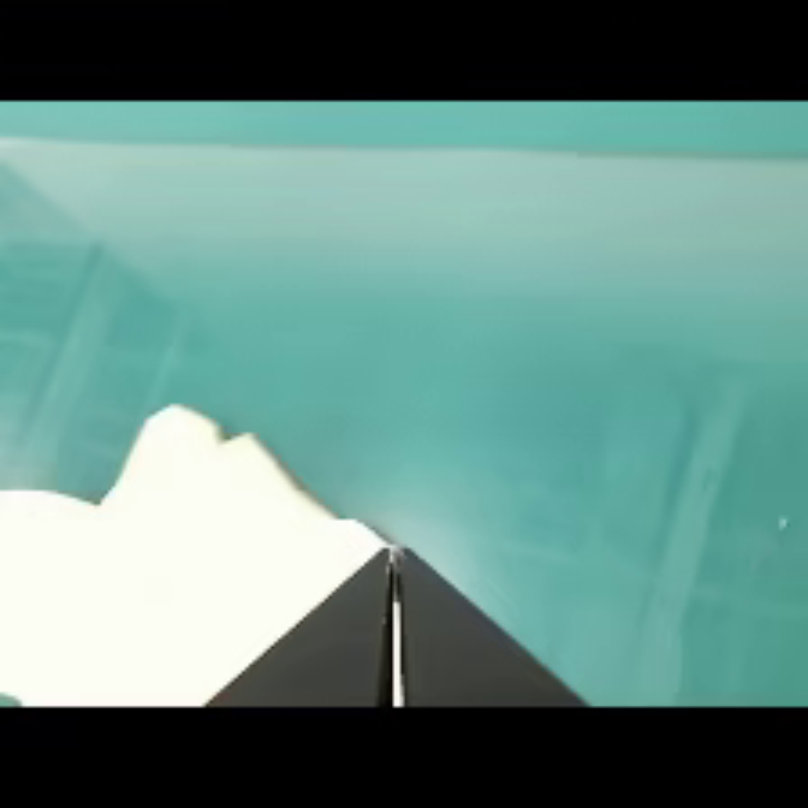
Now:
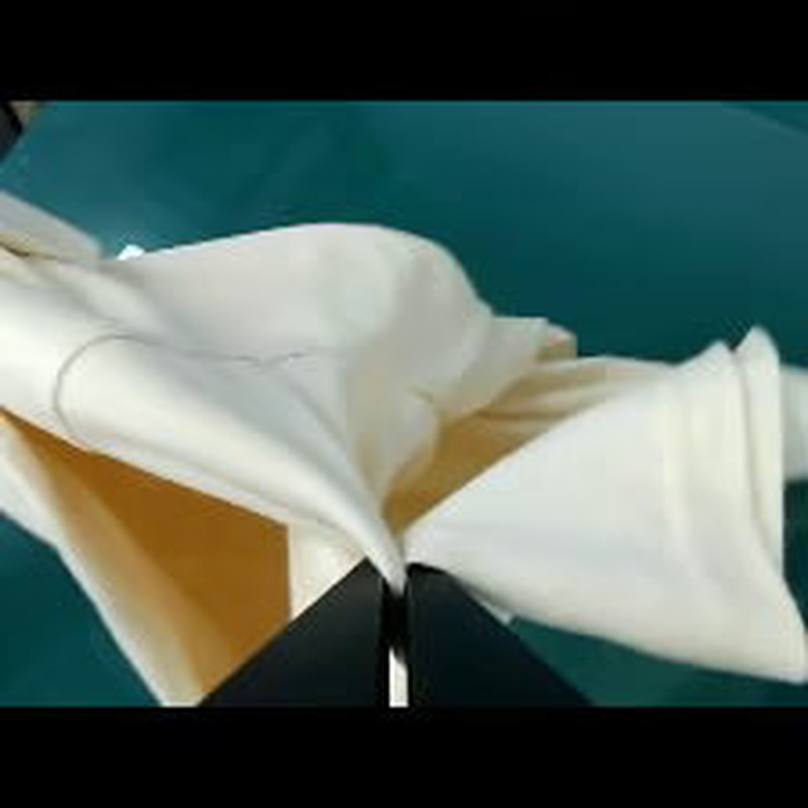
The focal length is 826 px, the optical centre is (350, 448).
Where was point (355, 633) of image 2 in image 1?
on the gripper
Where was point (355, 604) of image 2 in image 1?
on the gripper
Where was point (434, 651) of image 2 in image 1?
on the gripper
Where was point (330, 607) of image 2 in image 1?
on the gripper
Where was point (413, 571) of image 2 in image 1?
on the gripper
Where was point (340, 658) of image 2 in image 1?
on the gripper
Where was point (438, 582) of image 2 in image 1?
on the gripper
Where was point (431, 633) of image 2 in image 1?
on the gripper
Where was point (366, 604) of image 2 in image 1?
on the gripper
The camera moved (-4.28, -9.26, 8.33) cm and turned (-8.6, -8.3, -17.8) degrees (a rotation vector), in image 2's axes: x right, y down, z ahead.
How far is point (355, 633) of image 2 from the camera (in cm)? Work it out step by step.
In image 1: it moves with the camera, so can't triangulate
Estimated depth ≈ 12.6 cm
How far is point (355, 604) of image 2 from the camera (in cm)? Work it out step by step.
In image 1: it moves with the camera, so can't triangulate
Estimated depth ≈ 13.7 cm
